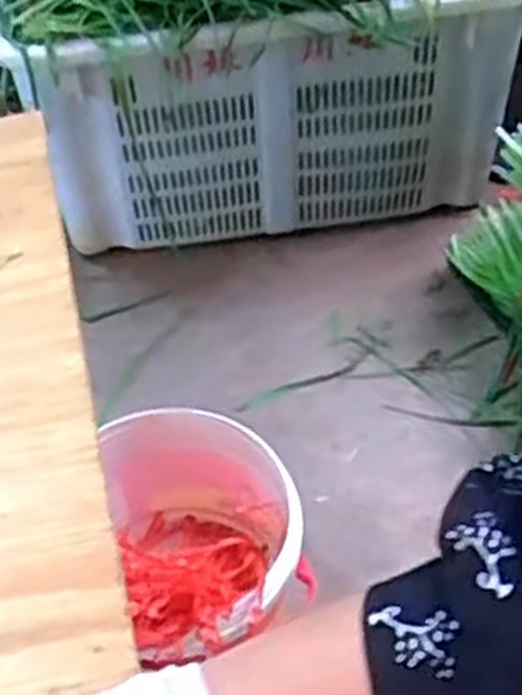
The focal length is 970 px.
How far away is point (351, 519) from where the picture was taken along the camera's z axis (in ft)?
3.571

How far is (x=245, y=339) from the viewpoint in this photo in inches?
49.50

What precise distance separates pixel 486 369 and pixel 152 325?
0.433 m

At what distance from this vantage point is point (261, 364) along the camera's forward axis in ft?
4.067

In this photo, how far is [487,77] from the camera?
1287 mm

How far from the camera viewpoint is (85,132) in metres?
1.199

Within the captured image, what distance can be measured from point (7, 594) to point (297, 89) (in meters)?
0.882

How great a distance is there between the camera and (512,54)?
1.276 m

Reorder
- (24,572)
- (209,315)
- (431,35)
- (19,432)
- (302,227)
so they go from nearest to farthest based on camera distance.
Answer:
(24,572), (19,432), (431,35), (209,315), (302,227)

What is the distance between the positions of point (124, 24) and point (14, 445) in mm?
719

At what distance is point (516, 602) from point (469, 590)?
14mm

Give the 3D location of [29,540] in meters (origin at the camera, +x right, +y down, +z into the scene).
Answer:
(-0.114, 0.095, 0.475)

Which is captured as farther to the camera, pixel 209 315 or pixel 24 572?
pixel 209 315

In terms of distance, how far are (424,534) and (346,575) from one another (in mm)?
102

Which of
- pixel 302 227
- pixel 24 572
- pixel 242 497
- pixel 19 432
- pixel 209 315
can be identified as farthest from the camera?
pixel 302 227

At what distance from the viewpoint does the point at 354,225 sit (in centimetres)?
144.7

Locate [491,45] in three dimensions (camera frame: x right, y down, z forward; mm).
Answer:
(294, -388, 1247)

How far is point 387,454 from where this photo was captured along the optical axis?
1176 mm

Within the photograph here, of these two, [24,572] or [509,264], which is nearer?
[24,572]

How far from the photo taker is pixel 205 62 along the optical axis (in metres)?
1.148

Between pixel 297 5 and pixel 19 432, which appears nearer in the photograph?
pixel 19 432

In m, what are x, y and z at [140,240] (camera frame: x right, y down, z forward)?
(-0.173, -0.154, 1.381)

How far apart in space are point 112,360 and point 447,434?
427 mm
